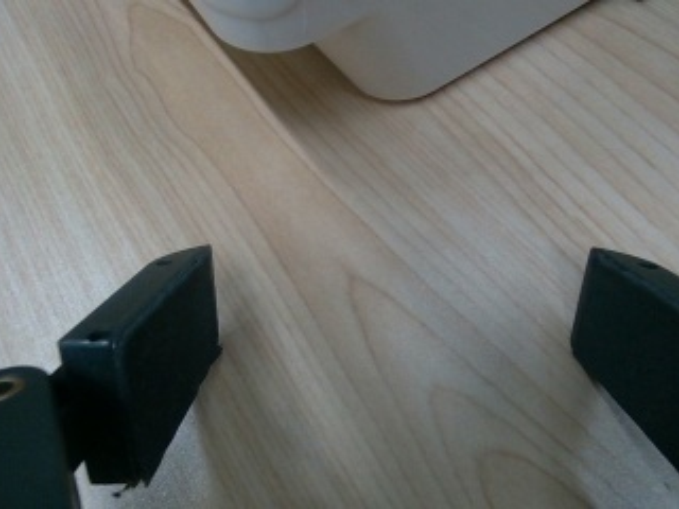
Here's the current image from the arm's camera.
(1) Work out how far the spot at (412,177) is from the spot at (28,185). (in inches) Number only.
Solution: 4.0
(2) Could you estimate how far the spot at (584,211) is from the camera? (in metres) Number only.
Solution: 0.116
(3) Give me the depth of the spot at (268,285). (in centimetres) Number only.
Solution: 10.8
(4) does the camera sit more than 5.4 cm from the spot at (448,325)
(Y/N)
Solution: Y
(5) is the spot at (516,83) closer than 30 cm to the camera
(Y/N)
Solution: Y
